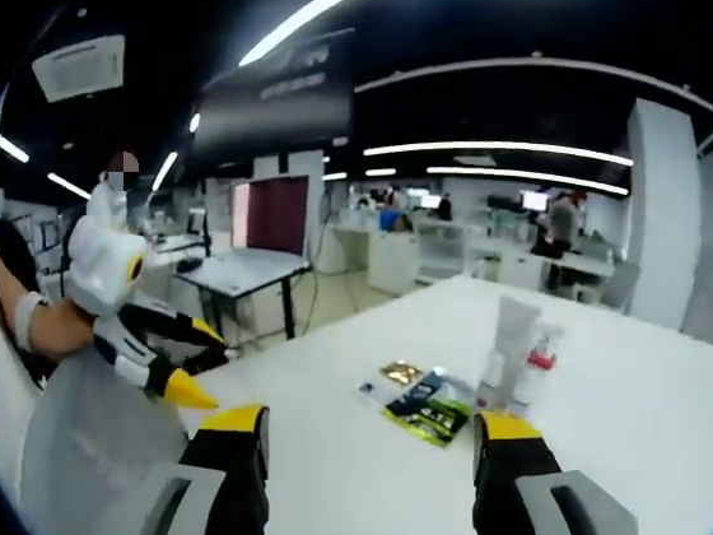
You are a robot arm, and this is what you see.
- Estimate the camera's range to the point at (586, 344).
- 50.3 centimeters
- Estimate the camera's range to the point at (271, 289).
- 207.6 centimeters
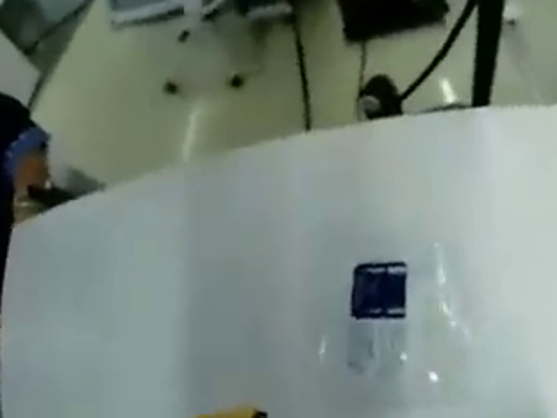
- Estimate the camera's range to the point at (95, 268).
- 21.2 centimeters
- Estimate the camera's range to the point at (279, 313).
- 15.4 centimeters
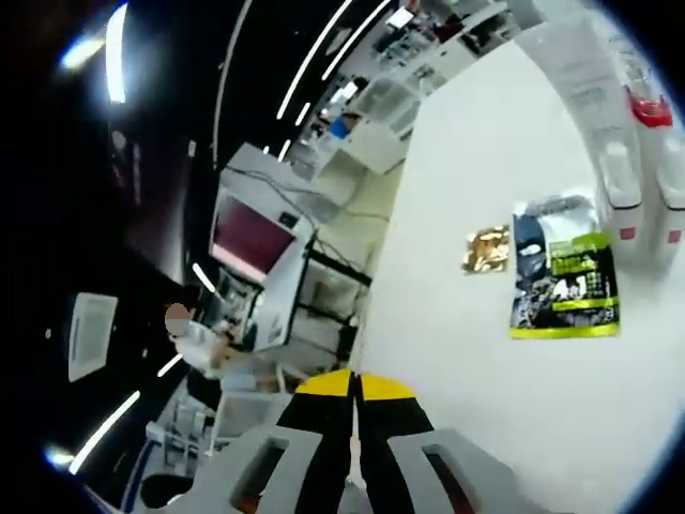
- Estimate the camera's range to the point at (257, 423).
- 93.0 centimeters
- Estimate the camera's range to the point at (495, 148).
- 29.4 centimeters
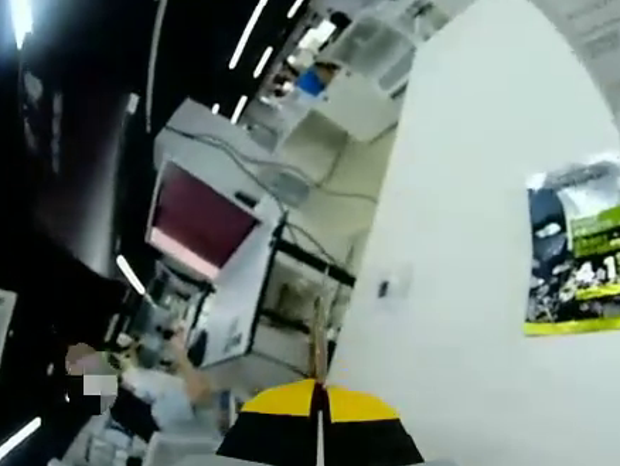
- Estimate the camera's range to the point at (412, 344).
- 29.5 centimeters
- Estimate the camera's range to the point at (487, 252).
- 26.4 centimeters
